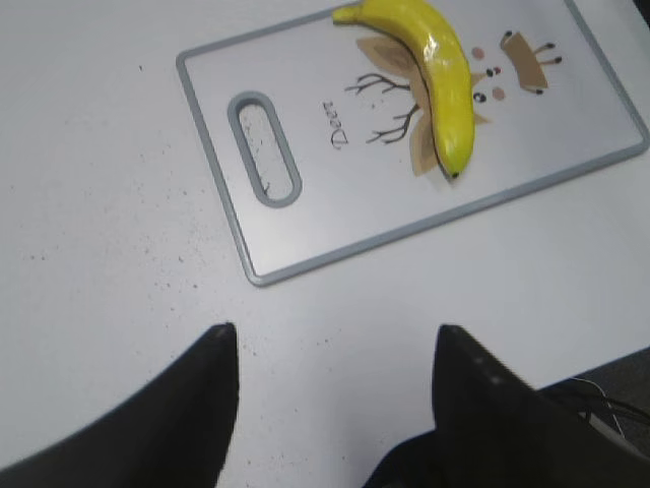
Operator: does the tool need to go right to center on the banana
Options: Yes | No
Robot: Yes
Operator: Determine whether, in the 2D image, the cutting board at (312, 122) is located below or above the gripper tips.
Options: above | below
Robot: above
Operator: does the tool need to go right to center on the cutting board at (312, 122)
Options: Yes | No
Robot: No
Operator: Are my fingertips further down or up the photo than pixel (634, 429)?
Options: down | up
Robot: up
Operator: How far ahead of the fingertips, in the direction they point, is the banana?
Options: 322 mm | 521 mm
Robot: 322 mm
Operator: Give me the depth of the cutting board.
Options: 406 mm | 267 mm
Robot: 406 mm
